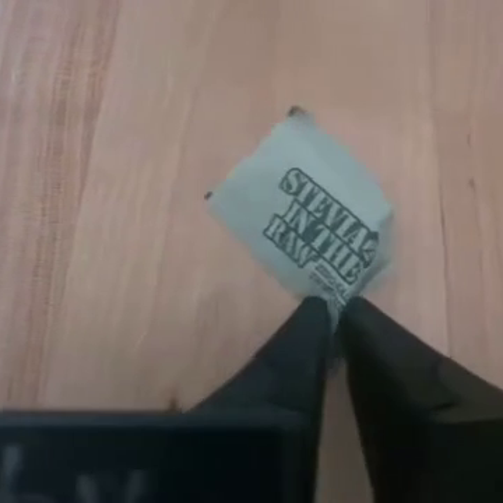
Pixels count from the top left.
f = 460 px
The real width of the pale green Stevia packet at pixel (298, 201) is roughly 39 mm.
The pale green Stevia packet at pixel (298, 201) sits 99 mm from the camera.
